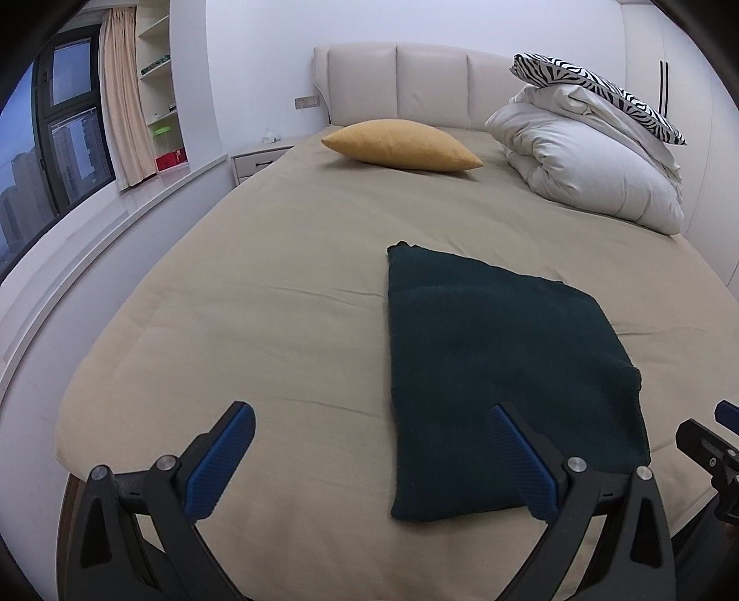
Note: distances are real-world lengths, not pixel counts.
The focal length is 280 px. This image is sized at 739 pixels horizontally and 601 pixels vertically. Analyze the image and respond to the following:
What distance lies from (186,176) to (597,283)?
173.8cm

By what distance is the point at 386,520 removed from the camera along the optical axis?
141mm

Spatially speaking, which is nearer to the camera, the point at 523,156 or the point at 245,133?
the point at 523,156

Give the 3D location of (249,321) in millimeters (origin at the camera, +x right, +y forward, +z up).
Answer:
(-122, 267, -3)

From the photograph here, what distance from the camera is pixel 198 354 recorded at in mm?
236

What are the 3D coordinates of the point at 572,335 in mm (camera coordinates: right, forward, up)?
(213, 240, -17)

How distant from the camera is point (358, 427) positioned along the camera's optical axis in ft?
0.620

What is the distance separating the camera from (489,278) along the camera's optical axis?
0.303 m

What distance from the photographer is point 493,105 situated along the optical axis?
1.212 m

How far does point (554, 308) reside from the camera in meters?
0.269

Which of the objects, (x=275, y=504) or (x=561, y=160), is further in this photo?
(x=561, y=160)

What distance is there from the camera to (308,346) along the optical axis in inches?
9.60

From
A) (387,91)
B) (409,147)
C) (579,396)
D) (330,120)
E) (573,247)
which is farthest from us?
(330,120)

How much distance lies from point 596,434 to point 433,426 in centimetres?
14.4

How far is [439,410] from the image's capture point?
19.2cm

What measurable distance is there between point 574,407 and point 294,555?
0.234 metres

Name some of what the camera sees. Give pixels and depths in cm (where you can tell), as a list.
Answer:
- dark green garment (499, 370): 21.5 cm
- zebra pillow (596, 88)
- yellow pillow (402, 146): 61.4 cm
- beige bed (277, 301): 28.9 cm
- nightstand (259, 162): 145.9 cm
- folded white duvet (587, 176): 45.4 cm

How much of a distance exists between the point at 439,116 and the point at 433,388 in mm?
1761
